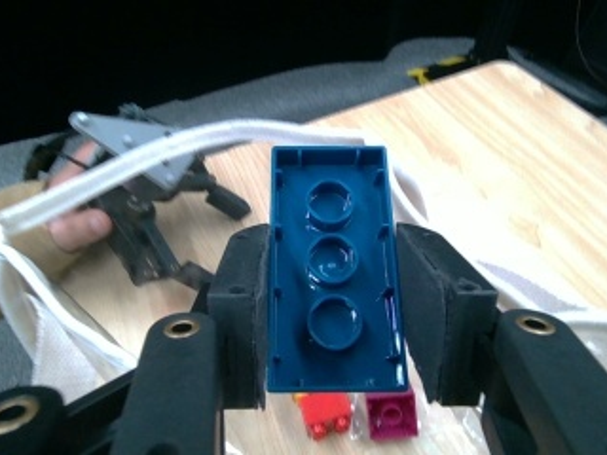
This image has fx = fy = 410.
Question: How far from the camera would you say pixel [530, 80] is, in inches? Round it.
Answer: 20 in.

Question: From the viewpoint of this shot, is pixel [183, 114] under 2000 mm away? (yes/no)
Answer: Yes.

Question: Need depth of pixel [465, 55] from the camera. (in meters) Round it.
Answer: 1.53 m.

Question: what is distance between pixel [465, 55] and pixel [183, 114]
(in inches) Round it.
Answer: 41 in.

